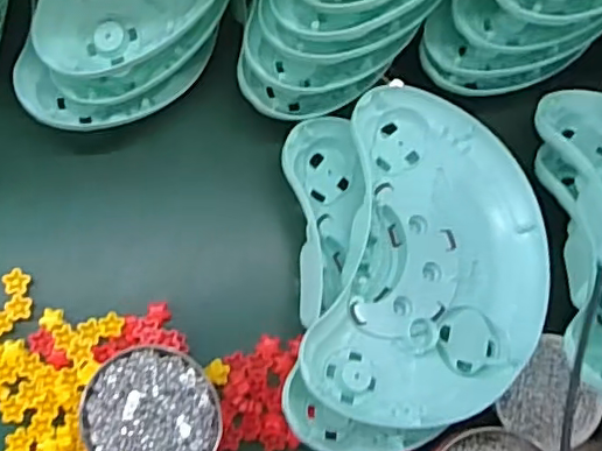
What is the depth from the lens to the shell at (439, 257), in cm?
65.2
